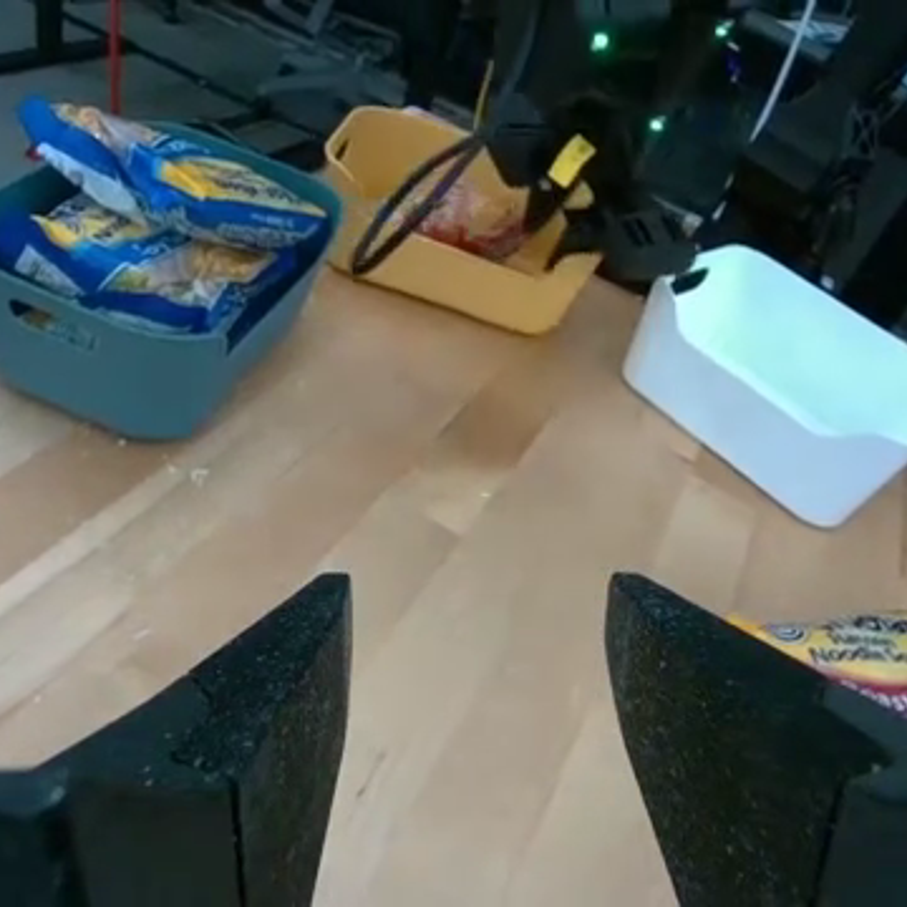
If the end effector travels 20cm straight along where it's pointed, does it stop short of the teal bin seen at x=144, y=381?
yes
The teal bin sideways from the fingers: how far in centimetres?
13.4cm to the left
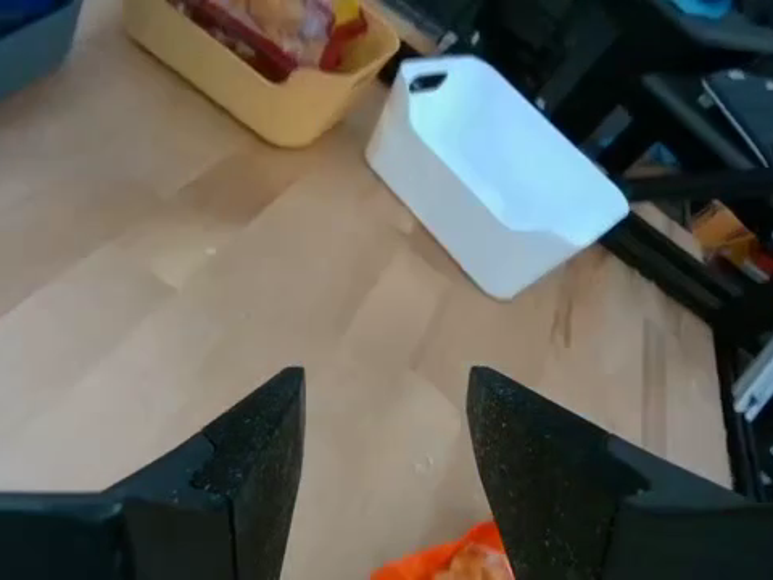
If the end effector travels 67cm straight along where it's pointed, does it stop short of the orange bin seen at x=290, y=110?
no
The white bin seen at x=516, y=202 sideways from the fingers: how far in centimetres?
15.4cm to the right
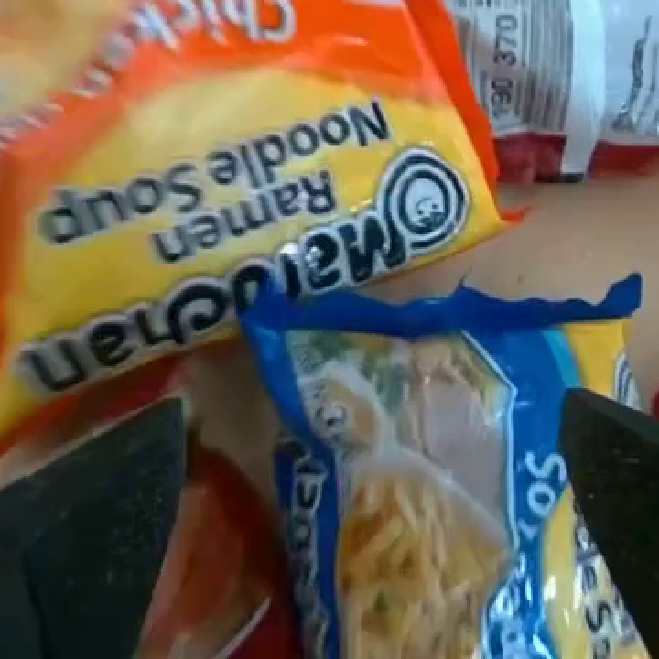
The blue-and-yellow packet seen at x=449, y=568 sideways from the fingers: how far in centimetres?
1.5cm to the right
